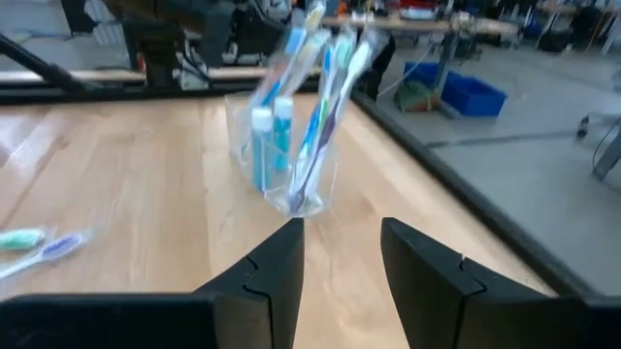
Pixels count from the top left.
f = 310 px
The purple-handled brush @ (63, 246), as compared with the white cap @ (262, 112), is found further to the left in the image.
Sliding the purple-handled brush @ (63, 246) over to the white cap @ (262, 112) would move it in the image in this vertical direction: up.
